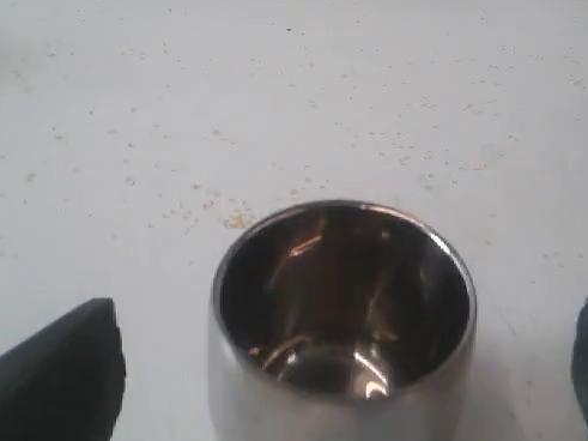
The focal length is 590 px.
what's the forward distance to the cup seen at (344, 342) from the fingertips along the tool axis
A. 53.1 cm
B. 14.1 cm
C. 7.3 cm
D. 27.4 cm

C

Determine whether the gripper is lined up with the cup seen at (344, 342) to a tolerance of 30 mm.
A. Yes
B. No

B

